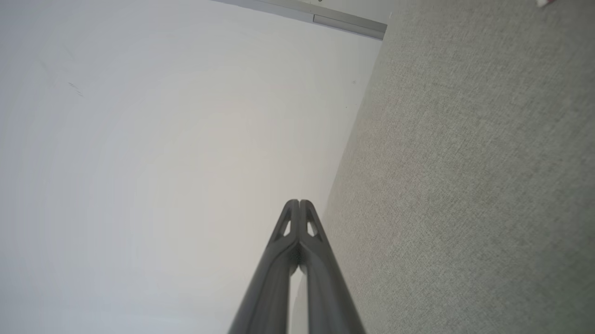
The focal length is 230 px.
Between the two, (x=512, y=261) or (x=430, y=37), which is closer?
(x=512, y=261)

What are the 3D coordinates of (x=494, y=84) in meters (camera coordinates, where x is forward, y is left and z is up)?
(0.138, -0.124, 0.053)

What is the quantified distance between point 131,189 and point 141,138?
0.135 m

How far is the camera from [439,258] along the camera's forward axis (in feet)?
0.533

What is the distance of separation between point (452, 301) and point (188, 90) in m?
0.535

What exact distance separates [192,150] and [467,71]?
1.693 feet

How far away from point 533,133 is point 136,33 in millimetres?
588

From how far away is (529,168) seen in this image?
0.115m

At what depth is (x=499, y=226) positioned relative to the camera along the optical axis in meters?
0.126

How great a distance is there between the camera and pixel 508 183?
124mm

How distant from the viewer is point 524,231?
4.47 inches

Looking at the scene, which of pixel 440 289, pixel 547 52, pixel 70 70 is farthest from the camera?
pixel 70 70

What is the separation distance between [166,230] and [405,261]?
59.4cm

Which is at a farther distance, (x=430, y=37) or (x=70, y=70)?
(x=70, y=70)

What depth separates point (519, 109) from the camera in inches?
4.77

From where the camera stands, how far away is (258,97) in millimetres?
505

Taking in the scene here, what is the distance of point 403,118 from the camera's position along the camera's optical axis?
229 mm

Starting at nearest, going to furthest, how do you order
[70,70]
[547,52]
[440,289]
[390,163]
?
[547,52] < [440,289] < [390,163] < [70,70]

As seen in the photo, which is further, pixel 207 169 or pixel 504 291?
pixel 207 169

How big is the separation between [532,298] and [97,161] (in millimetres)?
705

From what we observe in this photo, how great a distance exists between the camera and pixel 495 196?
13.0 centimetres

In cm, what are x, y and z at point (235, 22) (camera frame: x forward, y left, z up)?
(44.7, 12.1, 29.2)

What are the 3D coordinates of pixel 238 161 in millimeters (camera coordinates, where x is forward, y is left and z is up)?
(553, 141, 16)
